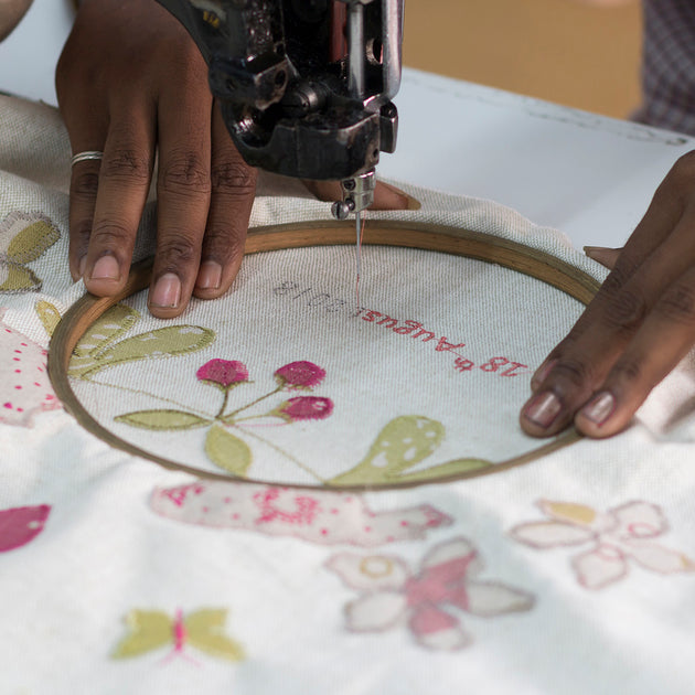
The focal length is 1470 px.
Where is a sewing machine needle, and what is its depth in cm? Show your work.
Location: (359, 250)
Edges: (357, 303), (359, 212)
Size in the image = sqrt((359 - 357)^2 + (303 - 212)^2) = 91 px
True size ≈ 3.1 cm
Depth = focal length * true size / size in the image = 1470 * 3.1 / 91 = 50.1 cm
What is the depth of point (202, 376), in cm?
49.2
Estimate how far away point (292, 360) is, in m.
0.50
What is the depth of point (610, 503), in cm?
42.8
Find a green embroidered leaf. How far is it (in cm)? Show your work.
Location: (147, 348)
Edges: (71, 367), (213, 331)
Size in the image = sqrt((213 - 71)^2 + (367 - 331)^2) = 146 px
True size ≈ 5.1 cm
Depth = focal length * true size / size in the image = 1470 * 5.1 / 146 = 51.3 cm
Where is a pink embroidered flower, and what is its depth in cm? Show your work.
Location: (424, 594)
Edges: (327, 565), (532, 598)
Size in the image = sqrt((532 - 327)^2 + (598 - 565)^2) = 208 px
True size ≈ 5.7 cm
Depth = focal length * true size / size in the image = 1470 * 5.7 / 208 = 40.3 cm
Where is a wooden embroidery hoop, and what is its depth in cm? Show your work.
Location: (330, 237)
Edges: (47, 361), (590, 277)
Size in the image = sqrt((590 - 47)^2 + (361 - 277)^2) = 549 px
True size ≈ 20.4 cm
Depth = focal length * true size / size in the image = 1470 * 20.4 / 549 = 54.6 cm
